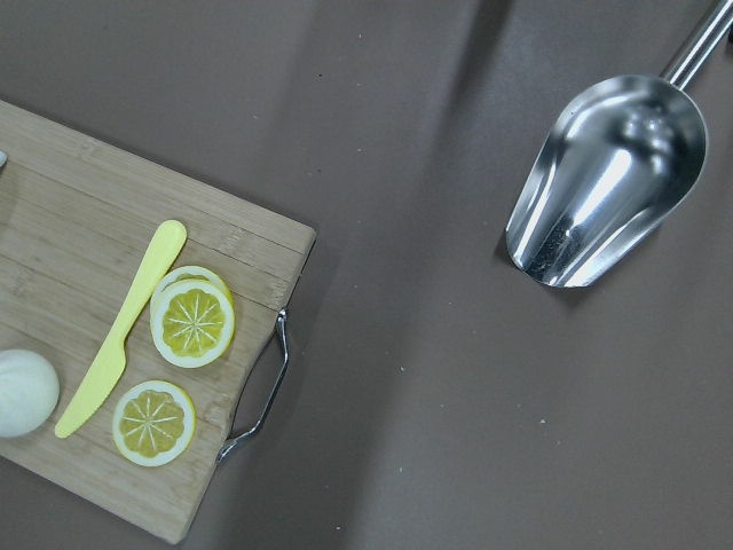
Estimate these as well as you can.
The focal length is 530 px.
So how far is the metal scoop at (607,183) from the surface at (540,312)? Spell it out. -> Ten centimetres.
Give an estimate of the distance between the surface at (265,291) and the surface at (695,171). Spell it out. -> Thirty centimetres.
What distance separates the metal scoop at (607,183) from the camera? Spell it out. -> Thirty-five centimetres.
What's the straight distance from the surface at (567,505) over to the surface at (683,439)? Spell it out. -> Nine centimetres.
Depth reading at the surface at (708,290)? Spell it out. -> Thirty-seven centimetres.
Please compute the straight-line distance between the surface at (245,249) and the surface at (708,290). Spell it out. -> Thirty-three centimetres.
